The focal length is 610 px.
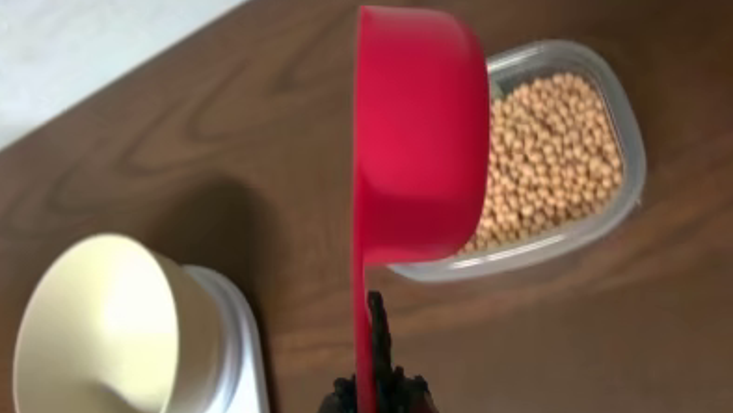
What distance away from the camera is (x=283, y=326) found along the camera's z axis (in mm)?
463

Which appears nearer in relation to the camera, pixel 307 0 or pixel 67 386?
pixel 67 386

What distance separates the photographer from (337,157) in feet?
1.57

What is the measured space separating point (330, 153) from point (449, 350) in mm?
182

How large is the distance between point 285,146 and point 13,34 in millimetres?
281

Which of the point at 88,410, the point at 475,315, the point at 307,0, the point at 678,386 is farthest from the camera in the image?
the point at 307,0

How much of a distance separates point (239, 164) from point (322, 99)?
9.5 cm

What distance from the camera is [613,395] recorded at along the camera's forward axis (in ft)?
1.14

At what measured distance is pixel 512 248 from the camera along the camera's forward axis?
32.0cm

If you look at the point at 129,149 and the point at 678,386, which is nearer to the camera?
the point at 678,386

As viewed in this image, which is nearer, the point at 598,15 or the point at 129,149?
the point at 598,15

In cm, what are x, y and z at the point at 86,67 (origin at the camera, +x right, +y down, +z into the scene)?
(-28.7, -14.2, 61.4)

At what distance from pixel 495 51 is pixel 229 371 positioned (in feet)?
0.99

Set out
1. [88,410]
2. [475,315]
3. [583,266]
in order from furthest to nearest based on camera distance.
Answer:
[88,410]
[475,315]
[583,266]

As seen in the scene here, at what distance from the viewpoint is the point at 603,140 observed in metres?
0.33

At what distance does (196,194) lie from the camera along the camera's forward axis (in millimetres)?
542

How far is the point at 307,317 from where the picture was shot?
0.46 meters

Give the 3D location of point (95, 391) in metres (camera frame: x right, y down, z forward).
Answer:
(-0.215, 0.147, 0.471)

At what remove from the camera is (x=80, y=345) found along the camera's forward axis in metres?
0.47

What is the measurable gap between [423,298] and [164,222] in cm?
26.8

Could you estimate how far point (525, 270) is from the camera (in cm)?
38.7

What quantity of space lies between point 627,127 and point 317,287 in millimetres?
247

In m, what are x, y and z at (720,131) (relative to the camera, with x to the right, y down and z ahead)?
(0.207, -0.044, 0.355)
